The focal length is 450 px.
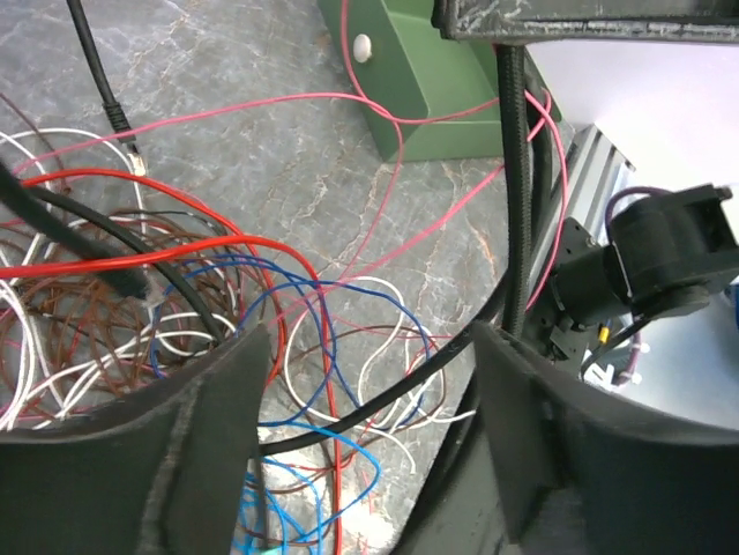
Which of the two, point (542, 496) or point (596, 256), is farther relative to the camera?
point (596, 256)

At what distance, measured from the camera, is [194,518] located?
0.08 metres

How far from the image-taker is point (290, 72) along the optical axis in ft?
1.23

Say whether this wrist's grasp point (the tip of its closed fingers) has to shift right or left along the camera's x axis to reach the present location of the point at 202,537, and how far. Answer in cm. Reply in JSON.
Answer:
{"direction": "left", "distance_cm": 3.2}

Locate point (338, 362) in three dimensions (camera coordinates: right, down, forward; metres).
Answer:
(-0.025, 0.055, 0.301)

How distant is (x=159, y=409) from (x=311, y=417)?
0.679 feet

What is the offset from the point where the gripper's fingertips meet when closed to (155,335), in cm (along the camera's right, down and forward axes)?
(-11.8, 1.2, 9.4)

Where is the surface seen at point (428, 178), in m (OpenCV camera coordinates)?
(0.048, -0.091, 0.411)

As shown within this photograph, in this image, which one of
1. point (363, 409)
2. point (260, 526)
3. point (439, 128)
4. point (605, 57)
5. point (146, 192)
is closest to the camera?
point (363, 409)

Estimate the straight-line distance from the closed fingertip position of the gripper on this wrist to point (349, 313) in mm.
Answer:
171

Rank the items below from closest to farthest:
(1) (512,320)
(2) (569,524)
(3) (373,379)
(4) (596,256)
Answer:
(2) (569,524), (1) (512,320), (3) (373,379), (4) (596,256)

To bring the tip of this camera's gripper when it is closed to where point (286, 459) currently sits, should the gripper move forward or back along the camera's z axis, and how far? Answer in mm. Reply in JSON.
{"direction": "forward", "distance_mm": 112}

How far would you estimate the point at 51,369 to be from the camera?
0.708ft

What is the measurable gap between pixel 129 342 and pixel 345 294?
0.461ft

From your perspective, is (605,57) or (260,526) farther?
(605,57)

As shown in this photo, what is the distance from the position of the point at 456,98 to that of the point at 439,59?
0.05 m

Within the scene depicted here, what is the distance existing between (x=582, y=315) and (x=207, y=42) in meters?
0.38

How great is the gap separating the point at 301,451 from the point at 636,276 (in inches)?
10.51

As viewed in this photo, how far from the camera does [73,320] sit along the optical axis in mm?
230

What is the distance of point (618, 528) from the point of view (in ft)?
0.20

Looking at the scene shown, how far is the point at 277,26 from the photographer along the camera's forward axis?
0.39 meters

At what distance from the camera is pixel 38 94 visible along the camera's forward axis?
267mm

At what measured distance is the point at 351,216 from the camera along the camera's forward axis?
1.150 ft

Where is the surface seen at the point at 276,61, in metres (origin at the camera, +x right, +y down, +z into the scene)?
(-0.082, -0.180, 0.371)

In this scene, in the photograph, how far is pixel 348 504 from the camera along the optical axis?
10.61 inches

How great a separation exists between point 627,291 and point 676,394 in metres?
0.20

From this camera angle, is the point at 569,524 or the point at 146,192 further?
the point at 146,192
